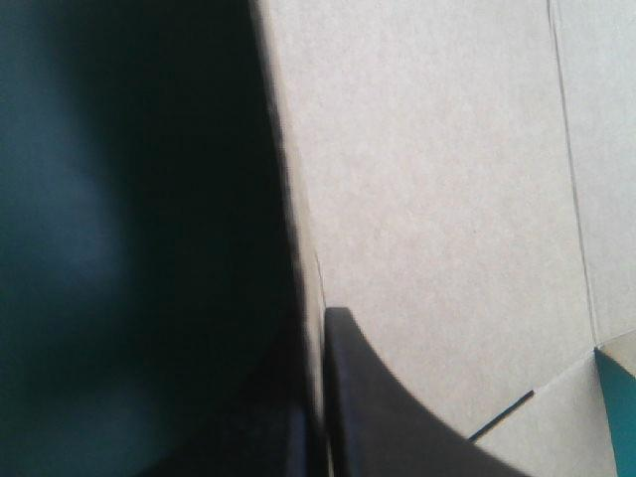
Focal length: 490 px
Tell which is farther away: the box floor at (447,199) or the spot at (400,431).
box floor at (447,199)
